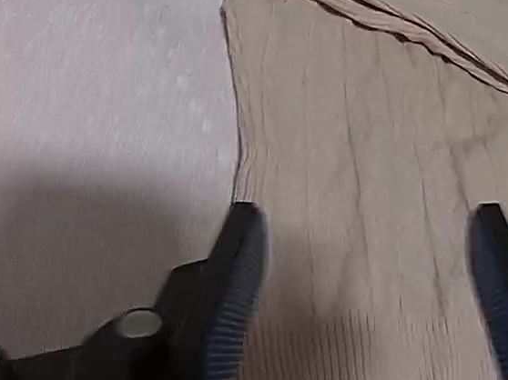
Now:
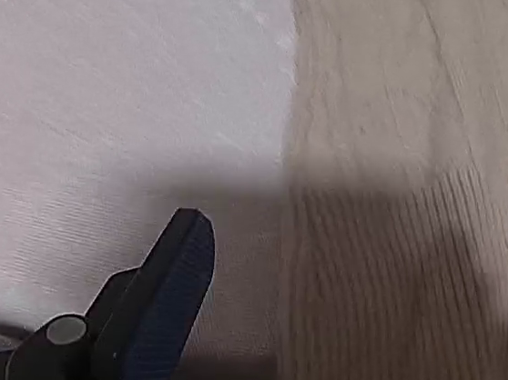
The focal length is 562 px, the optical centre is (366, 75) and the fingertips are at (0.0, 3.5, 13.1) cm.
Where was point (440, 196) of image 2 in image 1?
[340, 327]
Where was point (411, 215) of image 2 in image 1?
[315, 340]
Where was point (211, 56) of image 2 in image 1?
[159, 159]
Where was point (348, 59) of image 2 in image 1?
[280, 192]
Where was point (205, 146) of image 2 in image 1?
[145, 251]
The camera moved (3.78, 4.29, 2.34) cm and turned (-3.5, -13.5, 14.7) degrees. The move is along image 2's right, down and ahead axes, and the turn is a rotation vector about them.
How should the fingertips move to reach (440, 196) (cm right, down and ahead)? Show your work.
Same point in image 1: (340, 327)
Lens distortion: noticeable, but triangulation still works here
Without the rotation = (340, 327) rotated by (3.5, 13.5, -14.7) degrees = (533, 275)
Shift in x = 533 - 440 = 93 px
Pixels from centre = 533 - 366 = 167 px
Depth = (focal length * move right - pixels from centre * move ahead) / shift = (562 * 3.78 - 167 * 2.34) / 93 = (2124.36 - 390.78) / 93 = 1733.58 / 93 = 18.6 cm
Right of the camera = (x - centre x) * depth / focal length = (440 - 366) * 18.6 / 562 = 2.4 cm
Down from the camera = (y - centre y) * depth / focal length = (196 - 75) * 18.6 / 562 = 4.0 cm
From the fingertips = (right, down, depth) - fingertips = (2.4, 4.0, 18.6) - (0.0, 3.5, 13.1) = (2.4, 0.5, 5.5) cm
Between the fingers? no
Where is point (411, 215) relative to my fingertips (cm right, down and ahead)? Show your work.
Same point in image 1: (315, 340)
Lens distortion: noticeable, but triangulation still works here
Without the rotation = (315, 340) rotated by (3.5, 13.5, -14.7) degrees = (511, 292)
Shift in x = 511 - 411 = 100 px
Pixels from centre = 511 - 366 = 145 px
Depth = (focal length * move right - pixels from centre * move ahead) / shift = (562 * 3.78 - 145 * 2.34) / 100 = (2124.36 - 339.3) / 100 = 1785.06 / 100 = 17.9 cm
Right of the camera = (x - centre x) * depth / focal length = (411 - 366) * 17.9 / 562 = 1.4 cm
Down from the camera = (y - centre y) * depth / focal length = (215 - 75) * 17.9 / 562 = 4.5 cm
From the fingertips = (right, down, depth) - fingertips = (1.4, 4.5, 17.9) - (0.0, 3.5, 13.1) = (1.4, 1.0, 4.8) cm
Between the fingers? no
